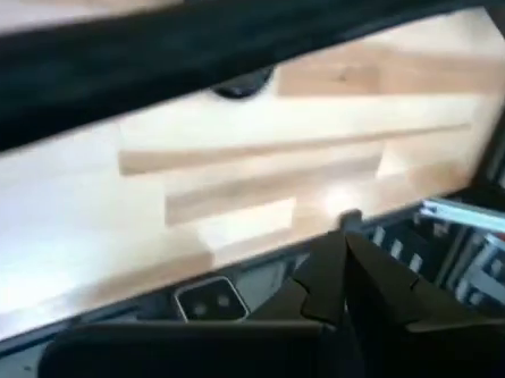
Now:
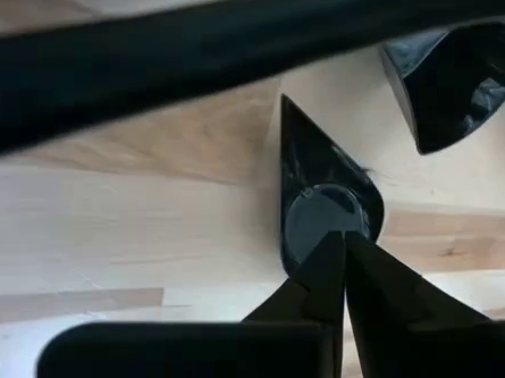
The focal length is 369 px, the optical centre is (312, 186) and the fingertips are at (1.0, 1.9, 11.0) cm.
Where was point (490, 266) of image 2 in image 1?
[380, 92]
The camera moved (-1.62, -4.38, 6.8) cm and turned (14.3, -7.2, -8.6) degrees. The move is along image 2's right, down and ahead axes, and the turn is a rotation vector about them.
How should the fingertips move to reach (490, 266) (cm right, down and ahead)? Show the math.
Match in image 1: (380, 92)
Lens distortion: small
Corrected for the turn = (380, 92) rotated by (-14.3, 7.2, 8.6) degrees = (433, 199)
Disparity in y = 199 − 266 = -67 px
Pixels from centre = 199 − 186 = 13 px
Depth = (focal length × move down − pixels from centre × move ahead) ÷ disparity = (369 × (-4.38) − 13 × 6.8) ÷ (-67) = (-1616.22 − 88.4) ÷ (-67) = -1704.62 ÷ (-67) = 25.4 cm
Right of the camera = (x − centre x) × depth ÷ focal length = (490 − 312) × 25.4 ÷ 369 = 12.3 cm
Down from the camera = (y − centre y) × depth ÷ focal length = (266 − 186) × 25.4 ÷ 369 = 5.5 cm
Offset = (right, down, depth) − fingertips = (12.3, 5.5, 25.4) − (1.0, 1.9, 11.0) = (11.3, 3.6, 14.4) cm
Between the fingers? no
